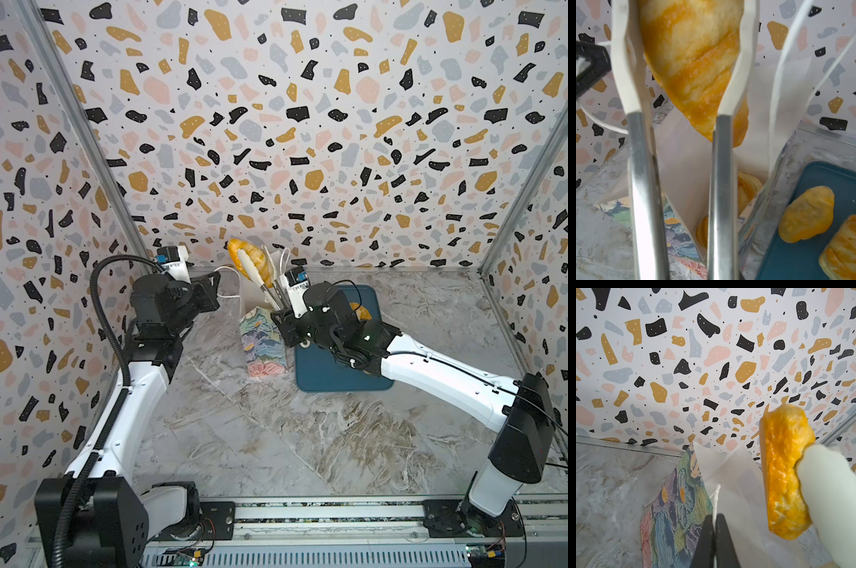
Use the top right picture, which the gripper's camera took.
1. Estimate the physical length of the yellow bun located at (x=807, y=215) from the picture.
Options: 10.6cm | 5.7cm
10.6cm
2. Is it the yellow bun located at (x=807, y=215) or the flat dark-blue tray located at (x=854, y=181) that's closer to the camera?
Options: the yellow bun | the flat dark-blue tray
the yellow bun
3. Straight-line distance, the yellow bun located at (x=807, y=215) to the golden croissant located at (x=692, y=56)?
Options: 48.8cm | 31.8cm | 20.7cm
31.8cm
